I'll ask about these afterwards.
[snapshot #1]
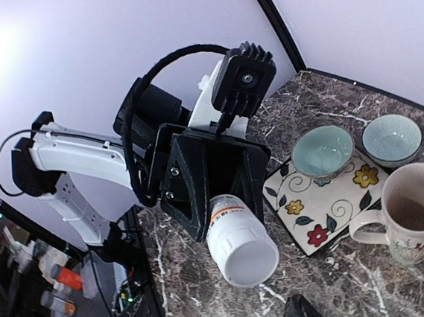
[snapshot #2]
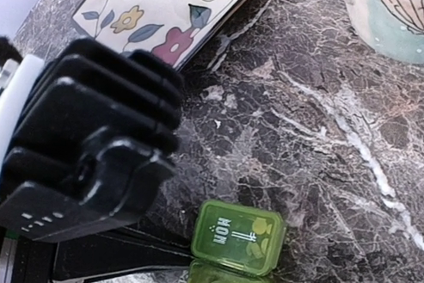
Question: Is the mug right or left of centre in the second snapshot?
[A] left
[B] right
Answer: B

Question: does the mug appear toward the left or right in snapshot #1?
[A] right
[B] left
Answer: A

